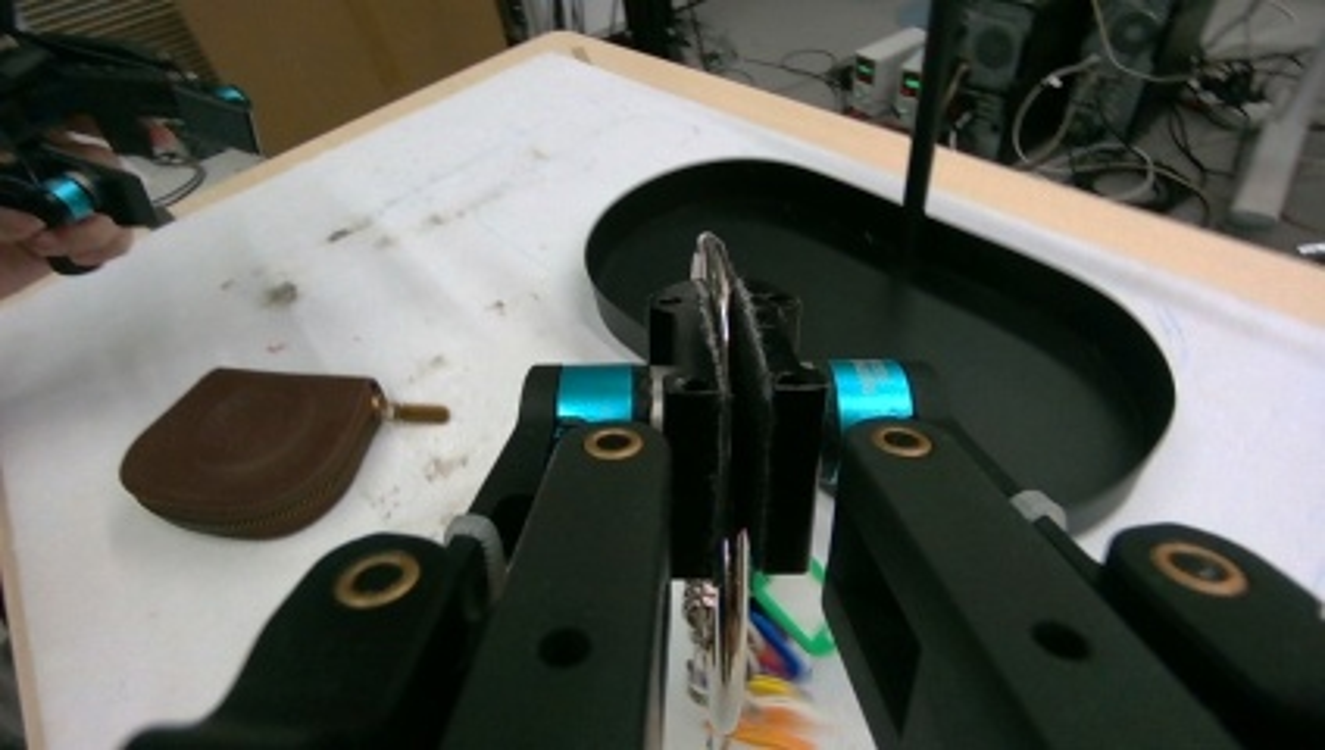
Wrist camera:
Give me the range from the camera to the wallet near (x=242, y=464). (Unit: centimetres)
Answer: Looks like 30.8 centimetres.
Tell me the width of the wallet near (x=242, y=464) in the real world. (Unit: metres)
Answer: About 0.111 metres, judging by the image.
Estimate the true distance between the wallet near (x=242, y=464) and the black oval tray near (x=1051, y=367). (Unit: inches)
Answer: Straight line: 14.7 inches.
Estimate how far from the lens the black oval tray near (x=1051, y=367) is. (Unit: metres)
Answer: 0.311 metres, roughly.
